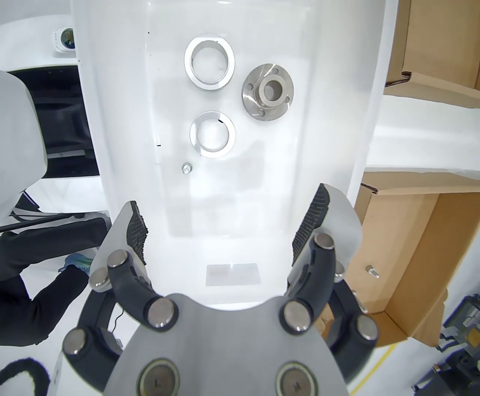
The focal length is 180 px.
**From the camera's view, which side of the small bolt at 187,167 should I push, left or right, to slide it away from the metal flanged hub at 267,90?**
Right

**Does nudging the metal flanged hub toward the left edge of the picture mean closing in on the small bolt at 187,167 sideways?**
Yes

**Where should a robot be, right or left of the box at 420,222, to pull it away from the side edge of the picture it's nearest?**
Left

